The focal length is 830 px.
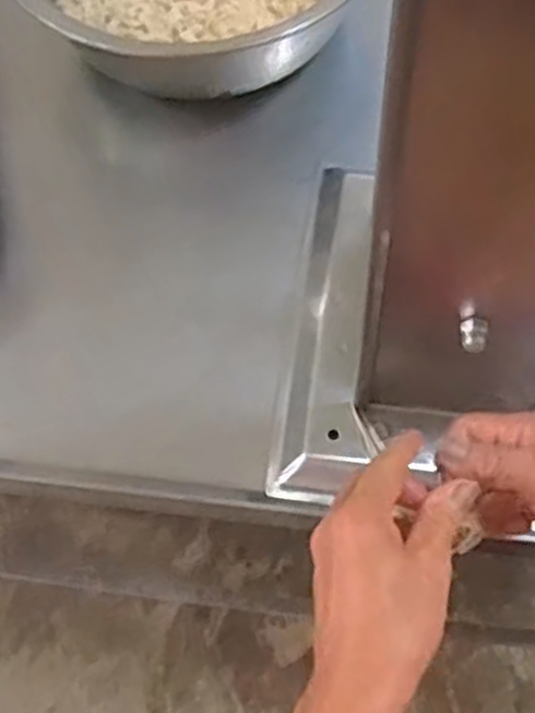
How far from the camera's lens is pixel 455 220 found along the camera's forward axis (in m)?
0.591

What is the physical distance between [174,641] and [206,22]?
943mm

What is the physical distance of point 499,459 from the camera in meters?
0.463

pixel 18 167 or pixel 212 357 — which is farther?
pixel 18 167

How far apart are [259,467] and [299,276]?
161 mm

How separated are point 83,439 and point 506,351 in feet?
1.096

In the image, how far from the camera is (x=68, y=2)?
2.512ft

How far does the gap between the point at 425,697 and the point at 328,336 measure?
863 millimetres

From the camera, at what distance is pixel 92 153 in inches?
33.89

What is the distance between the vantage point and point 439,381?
0.604m

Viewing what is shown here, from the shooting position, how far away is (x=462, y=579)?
4.290 feet

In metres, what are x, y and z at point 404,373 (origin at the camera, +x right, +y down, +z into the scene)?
(0.101, 0.013, 0.604)

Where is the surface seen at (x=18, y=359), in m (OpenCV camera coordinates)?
(-0.213, 0.003, 0.729)

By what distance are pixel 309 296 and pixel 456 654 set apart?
86.0 centimetres

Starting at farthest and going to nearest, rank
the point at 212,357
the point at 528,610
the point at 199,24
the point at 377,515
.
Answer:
the point at 528,610
the point at 199,24
the point at 212,357
the point at 377,515

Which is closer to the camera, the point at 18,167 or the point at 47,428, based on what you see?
the point at 47,428

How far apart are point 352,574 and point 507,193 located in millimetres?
301

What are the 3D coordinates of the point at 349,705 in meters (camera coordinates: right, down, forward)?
(0.038, 0.161, 0.380)

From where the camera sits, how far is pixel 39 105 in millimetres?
882

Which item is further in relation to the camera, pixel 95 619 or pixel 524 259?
pixel 95 619

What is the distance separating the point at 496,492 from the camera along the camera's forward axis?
1.551ft

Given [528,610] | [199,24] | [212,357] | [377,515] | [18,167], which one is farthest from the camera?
[528,610]

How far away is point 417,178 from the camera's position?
596mm
